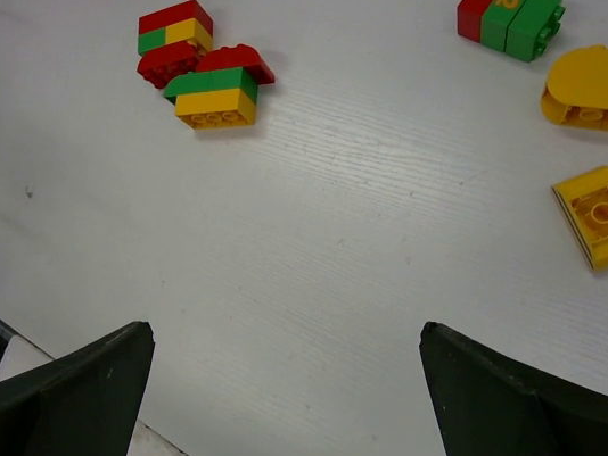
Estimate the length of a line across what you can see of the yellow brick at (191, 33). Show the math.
Real size ≈ 4.2 cm
Edge pixels: (168, 27), (212, 40)
Apparent size = sqrt((212 - 168)^2 + (40 - 27)^2) = 46 px
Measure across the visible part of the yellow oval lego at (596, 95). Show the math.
Real size ≈ 5.0 cm
Edge pixels: (595, 128), (598, 45)
Apparent size = sqrt((598 - 595)^2 + (128 - 45)^2) = 83 px
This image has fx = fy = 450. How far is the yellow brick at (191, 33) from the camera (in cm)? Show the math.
Distance from the camera = focal length * real size / apparent size = 450 * 4.2 / 46 = 41.1 cm
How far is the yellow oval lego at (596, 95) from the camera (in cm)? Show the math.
Distance from the camera = focal length * real size / apparent size = 450 * 5.0 / 83 = 27.1 cm
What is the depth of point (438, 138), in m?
0.34
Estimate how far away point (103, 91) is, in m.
0.48
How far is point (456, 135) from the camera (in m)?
0.33
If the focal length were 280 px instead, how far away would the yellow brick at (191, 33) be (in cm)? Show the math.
Distance from the camera = focal length * real size / apparent size = 280 * 4.2 / 46 = 25.6 cm
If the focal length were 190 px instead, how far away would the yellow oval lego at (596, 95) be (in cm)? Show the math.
Distance from the camera = focal length * real size / apparent size = 190 * 5.0 / 83 = 11.4 cm
